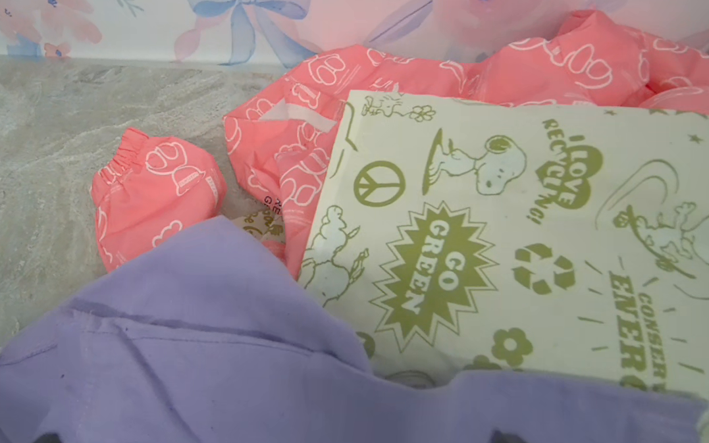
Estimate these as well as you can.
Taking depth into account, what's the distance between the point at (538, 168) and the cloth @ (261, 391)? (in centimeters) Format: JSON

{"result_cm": 19.3}

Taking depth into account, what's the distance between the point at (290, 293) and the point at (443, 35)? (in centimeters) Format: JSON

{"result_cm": 40.3}

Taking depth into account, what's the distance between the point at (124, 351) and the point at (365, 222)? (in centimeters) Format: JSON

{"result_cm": 15.2}

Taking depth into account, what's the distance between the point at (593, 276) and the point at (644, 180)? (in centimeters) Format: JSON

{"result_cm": 6.1}

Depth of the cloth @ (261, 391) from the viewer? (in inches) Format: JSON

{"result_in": 8.2}

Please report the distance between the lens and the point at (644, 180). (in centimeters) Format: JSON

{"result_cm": 26.9}

